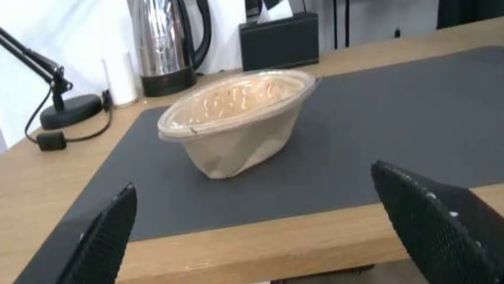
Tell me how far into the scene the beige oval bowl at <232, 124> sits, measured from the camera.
It's roughly 29.1 cm from the lens.
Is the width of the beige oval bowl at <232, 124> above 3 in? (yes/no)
Yes.
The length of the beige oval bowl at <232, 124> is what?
Around 17.0 cm, longest side.
